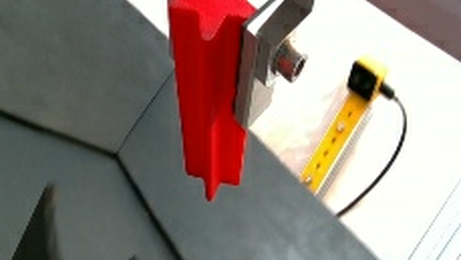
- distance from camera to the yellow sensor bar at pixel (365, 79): 47 centimetres
